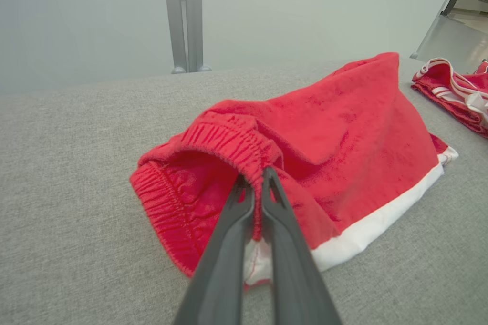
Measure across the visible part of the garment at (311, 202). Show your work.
Real size ≈ 12.5 cm
Endpoints: (256, 101), (343, 261)
Size in pixels = √((343 − 256)² + (261 − 101)²) = 182 px
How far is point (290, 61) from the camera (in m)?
0.737
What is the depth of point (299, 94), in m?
0.180
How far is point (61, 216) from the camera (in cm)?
15.9
